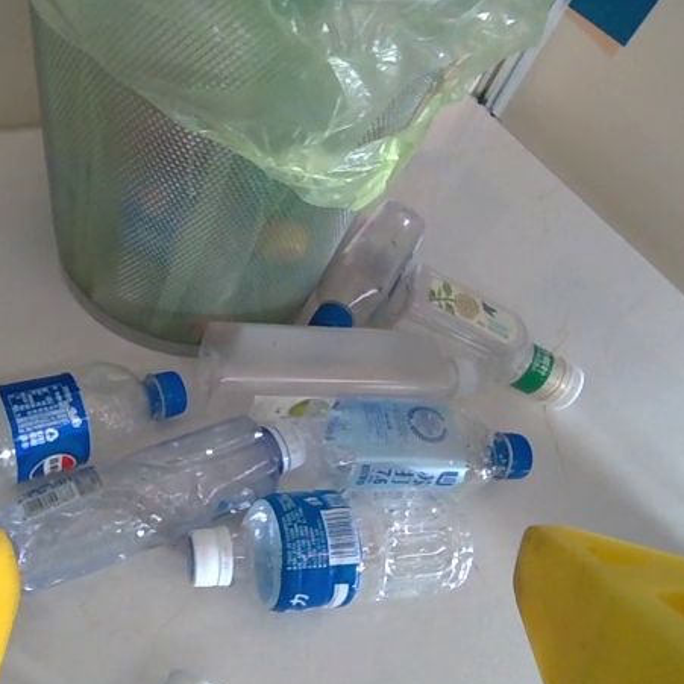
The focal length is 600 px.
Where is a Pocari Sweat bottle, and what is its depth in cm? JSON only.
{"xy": [323, 549], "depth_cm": 31.4}
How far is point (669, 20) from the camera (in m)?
0.669
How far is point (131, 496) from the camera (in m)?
0.320
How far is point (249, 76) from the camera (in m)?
0.243
